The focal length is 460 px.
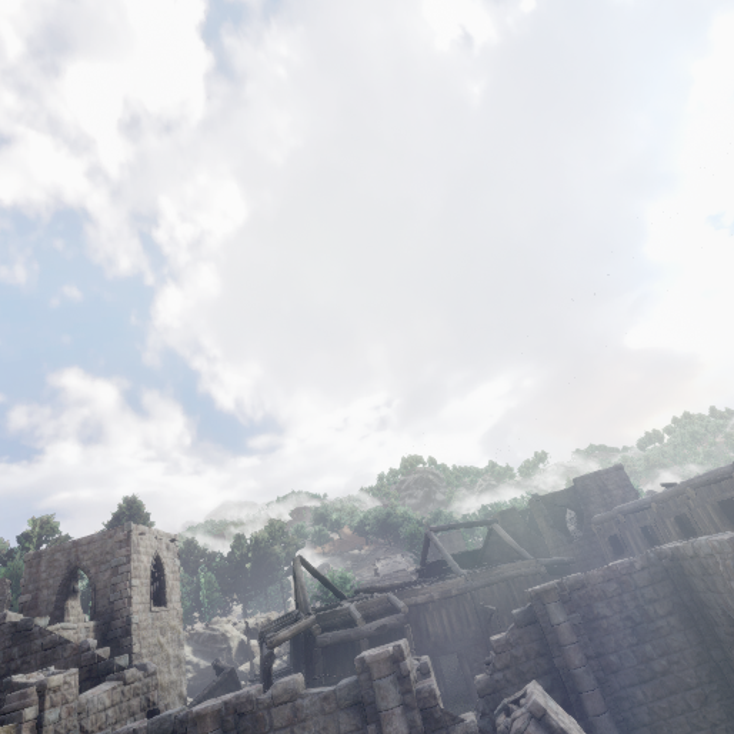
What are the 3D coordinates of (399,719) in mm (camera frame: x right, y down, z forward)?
(752, 8358, 11533)

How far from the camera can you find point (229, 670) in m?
28.2

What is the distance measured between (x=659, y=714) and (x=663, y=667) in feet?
4.23

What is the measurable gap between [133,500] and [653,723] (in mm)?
55771

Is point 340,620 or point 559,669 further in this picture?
point 340,620

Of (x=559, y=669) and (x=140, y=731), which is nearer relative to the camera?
(x=140, y=731)

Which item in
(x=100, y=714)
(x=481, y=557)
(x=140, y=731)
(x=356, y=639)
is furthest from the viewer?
(x=481, y=557)

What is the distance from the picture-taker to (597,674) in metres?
15.5

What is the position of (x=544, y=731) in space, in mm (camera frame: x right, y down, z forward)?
(4073, 8346, 11168)

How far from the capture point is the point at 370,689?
12059 mm

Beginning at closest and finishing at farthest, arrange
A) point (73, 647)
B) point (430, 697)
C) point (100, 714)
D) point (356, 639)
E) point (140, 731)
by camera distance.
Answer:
point (430, 697)
point (140, 731)
point (100, 714)
point (73, 647)
point (356, 639)

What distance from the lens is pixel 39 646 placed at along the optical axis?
743 inches

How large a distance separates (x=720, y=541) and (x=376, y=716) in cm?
991

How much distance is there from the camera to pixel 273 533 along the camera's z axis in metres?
71.4

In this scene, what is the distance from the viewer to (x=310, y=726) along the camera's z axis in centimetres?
1218

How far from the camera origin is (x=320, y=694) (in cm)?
1240

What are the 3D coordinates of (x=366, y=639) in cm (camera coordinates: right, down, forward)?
(-6, 1318, 2325)

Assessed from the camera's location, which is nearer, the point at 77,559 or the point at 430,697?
the point at 430,697

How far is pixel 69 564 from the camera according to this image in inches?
1012

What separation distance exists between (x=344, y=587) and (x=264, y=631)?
27.2 meters

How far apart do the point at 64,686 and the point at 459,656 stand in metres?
19.0

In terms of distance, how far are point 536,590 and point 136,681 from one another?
48.2ft

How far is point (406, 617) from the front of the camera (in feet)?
85.2
